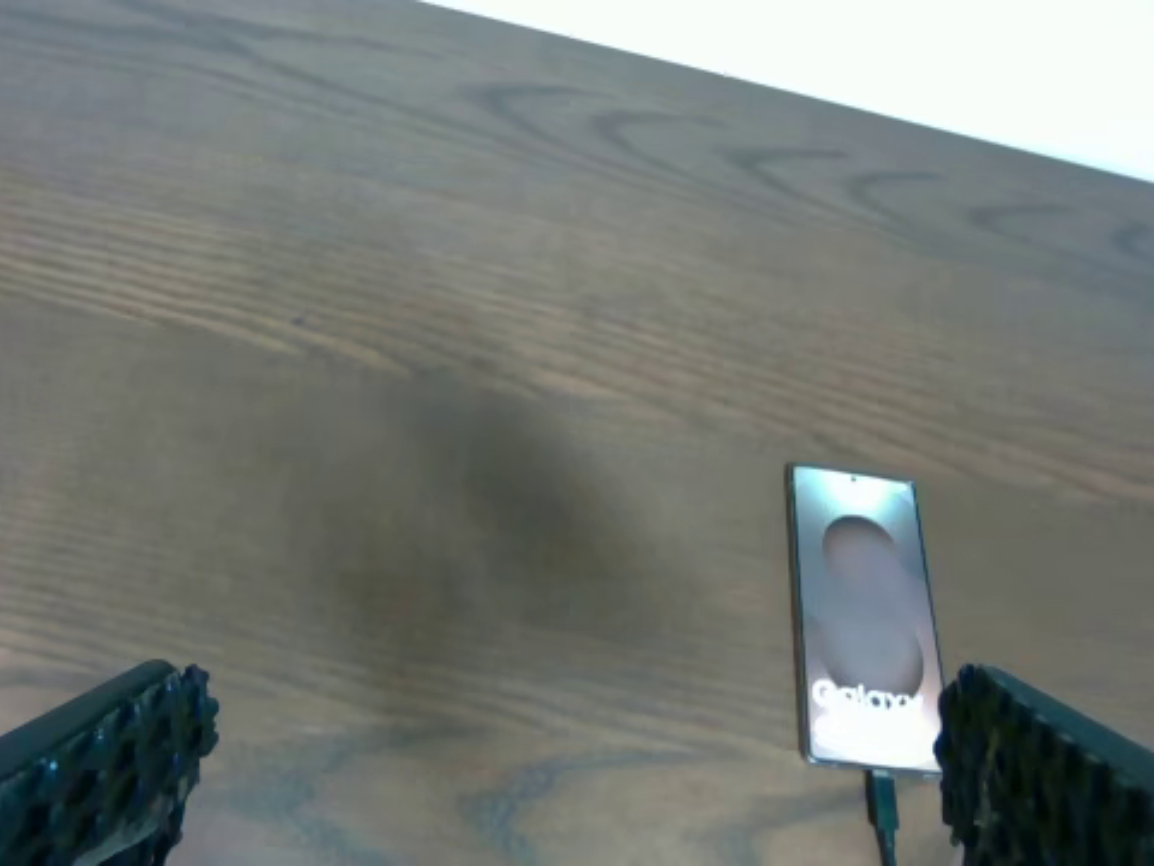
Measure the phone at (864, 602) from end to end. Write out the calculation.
Physical span ~ 15.8 cm
Edges: (858, 476), (874, 769)
Apparent span = sqrt((874 - 858)**2 + (769 - 476)**2) = 293 px
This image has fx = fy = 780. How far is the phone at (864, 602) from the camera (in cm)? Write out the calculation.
Depth = focal length * physical span / apparent span = 780 * 15.8 / 293 = 42.1 cm
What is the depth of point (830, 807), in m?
0.363
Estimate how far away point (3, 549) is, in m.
0.345
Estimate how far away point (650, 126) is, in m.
0.583
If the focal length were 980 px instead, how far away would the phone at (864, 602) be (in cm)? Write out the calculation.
Depth = focal length * physical span / apparent span = 980 * 15.8 / 293 = 52.8 cm
